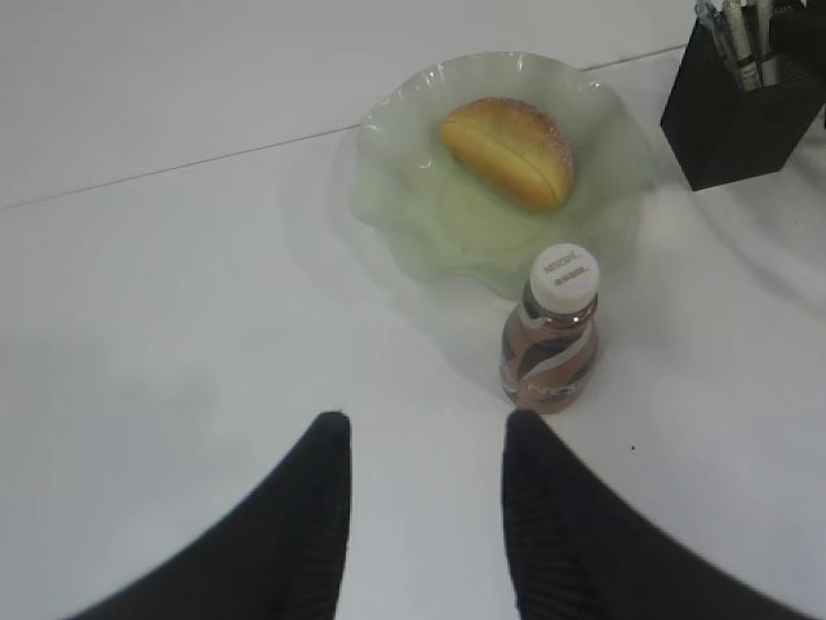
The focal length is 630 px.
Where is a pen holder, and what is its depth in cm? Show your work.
Location: (736, 119)
Edges: (671, 96), (793, 148)
Span in the image = √((793 − 671)² + (148 − 96)²) = 133 px
Physical span ≈ 9.5 cm
Distance from the camera = focal length × physical span ÷ span in the image = 630 × 9.5 ÷ 133 = 45.0 cm
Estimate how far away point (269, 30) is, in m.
0.63
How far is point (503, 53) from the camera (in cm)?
52.5
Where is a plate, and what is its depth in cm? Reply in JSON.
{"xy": [387, 194], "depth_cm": 49.3}
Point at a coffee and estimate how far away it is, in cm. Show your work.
Location: (553, 331)
Edges: (503, 329), (596, 329)
Span in the image = 596 − 503 = 93 px
Physical span ≈ 5.2 cm
Distance from the camera = focal length × physical span ÷ span in the image = 630 × 5.2 ÷ 93 = 35.2 cm
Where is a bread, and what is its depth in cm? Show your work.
Location: (507, 149)
Edges: (458, 107), (572, 189)
Span in the image = √((572 − 458)² + (189 − 107)²) = 140 px
Physical span ≈ 11.1 cm
Distance from the camera = focal length × physical span ÷ span in the image = 630 × 11.1 ÷ 140 = 50.0 cm
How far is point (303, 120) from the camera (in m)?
0.58
